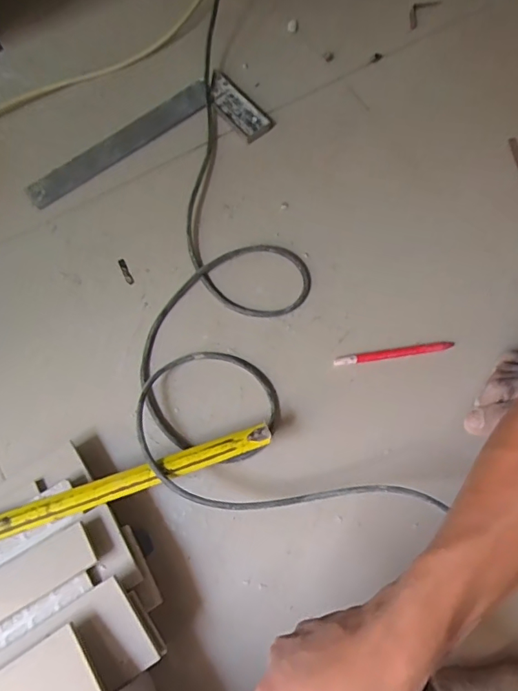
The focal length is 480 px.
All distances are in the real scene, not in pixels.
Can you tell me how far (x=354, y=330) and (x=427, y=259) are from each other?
13.9 cm

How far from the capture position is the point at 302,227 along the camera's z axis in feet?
1.933

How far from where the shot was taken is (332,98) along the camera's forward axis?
65.6 centimetres

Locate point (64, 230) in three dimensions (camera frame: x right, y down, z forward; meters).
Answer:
(-0.237, -0.139, 0.589)

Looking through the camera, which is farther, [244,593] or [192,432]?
[192,432]

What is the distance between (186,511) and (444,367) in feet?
1.017

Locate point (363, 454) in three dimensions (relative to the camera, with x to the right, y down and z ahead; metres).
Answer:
(0.108, 0.113, 0.501)

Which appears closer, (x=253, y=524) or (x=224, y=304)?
(x=253, y=524)

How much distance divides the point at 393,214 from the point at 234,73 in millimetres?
292

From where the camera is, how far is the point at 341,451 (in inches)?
19.76

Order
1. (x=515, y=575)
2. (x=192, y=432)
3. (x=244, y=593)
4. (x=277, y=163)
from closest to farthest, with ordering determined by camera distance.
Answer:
(x=515, y=575), (x=244, y=593), (x=192, y=432), (x=277, y=163)

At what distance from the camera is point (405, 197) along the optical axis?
0.626m

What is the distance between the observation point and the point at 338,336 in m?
0.542

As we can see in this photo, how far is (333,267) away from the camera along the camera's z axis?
573 mm

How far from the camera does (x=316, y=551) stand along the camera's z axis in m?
0.475

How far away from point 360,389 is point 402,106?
425mm

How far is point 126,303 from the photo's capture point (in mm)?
559

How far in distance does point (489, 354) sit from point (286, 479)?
0.853 ft

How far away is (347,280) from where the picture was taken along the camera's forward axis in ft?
1.872

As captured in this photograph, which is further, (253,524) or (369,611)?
(253,524)

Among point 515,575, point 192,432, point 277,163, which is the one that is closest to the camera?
point 515,575

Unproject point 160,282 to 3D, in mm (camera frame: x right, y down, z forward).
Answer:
(-115, -74, 567)

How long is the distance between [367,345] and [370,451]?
0.117m
